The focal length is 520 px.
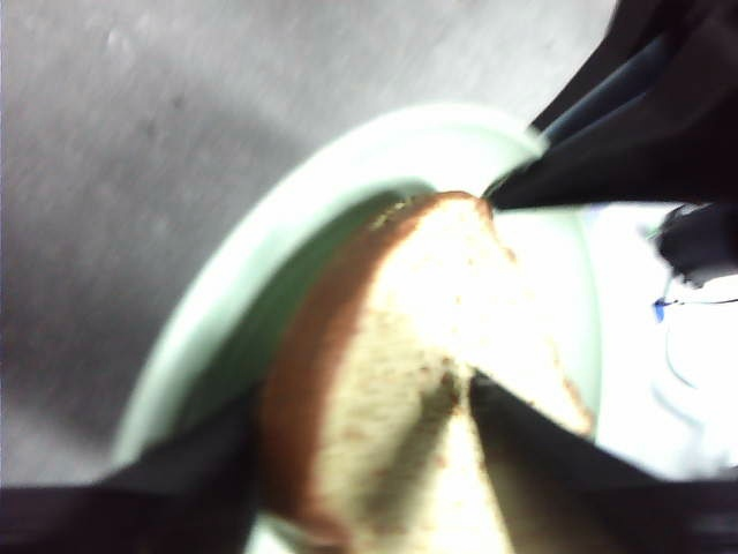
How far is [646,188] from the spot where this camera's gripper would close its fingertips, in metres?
0.09

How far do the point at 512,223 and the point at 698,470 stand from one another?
36.7 centimetres

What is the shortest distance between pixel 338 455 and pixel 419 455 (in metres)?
0.02

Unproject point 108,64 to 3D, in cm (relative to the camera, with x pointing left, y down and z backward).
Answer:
(14.8, -11.8, -28.9)

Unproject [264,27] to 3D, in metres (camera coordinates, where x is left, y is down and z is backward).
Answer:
(0.071, -0.158, -0.332)

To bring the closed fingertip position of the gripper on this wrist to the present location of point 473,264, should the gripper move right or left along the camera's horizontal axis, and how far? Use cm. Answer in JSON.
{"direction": "right", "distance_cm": 2.3}

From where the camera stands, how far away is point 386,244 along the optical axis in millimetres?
109

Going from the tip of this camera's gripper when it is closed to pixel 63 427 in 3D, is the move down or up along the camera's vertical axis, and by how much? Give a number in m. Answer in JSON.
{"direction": "down", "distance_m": 0.046}

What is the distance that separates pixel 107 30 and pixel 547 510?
323 mm

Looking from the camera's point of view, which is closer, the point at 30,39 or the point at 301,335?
the point at 301,335

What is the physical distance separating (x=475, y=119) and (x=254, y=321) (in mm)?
84

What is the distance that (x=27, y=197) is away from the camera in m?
0.26

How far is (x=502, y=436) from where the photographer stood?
10.7 cm

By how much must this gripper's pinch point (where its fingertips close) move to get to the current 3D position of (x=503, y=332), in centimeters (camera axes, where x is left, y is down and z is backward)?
(-3.2, -1.3, -0.2)

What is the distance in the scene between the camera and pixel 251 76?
1.058ft

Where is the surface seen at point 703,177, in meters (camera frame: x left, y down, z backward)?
(-0.080, -0.025, -0.129)

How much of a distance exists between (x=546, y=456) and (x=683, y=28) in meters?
0.12

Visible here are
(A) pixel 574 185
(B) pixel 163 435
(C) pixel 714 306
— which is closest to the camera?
(B) pixel 163 435

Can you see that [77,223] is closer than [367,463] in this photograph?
No

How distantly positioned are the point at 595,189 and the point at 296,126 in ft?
0.75

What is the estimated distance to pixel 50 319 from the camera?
0.26 meters

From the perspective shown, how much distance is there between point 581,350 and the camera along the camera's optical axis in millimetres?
217

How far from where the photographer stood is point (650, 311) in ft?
1.43

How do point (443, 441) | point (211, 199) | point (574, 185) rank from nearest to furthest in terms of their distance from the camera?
point (443, 441) → point (574, 185) → point (211, 199)

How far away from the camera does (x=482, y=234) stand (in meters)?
0.13

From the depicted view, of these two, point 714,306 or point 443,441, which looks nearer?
point 443,441

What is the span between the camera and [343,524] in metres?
0.10
